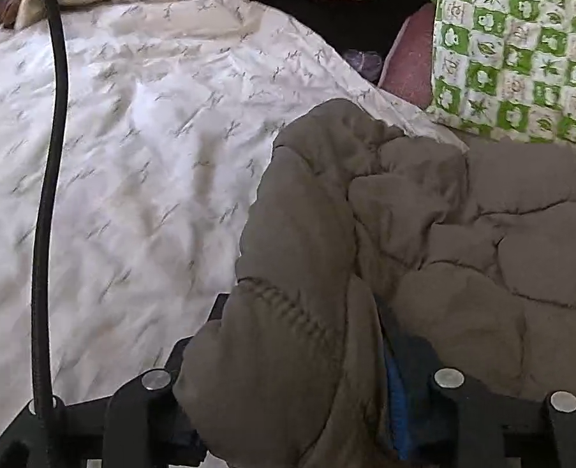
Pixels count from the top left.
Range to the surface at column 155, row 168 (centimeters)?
The depth is 31 cm.
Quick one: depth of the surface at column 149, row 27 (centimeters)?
The depth is 43 cm.
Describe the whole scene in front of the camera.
A crumpled grey-brown piece of fabric, which looks like a padded garment, is bunched up in the foreground over dark gripper parts. Behind it is a wrinkled white fabric surface, with a green and white patterned item at the top right and something dull pink beside it. A thin black cable or rod runs down the left side.
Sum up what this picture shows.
A bunched-up grey-brown fabric item is seen close up at a dark gripper, with wrinkled white fabric and a green and white patterned item behind it.
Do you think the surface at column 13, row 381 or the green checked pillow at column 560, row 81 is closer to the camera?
The surface at column 13, row 381 is closest.
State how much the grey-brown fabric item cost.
The photo can't show its price.
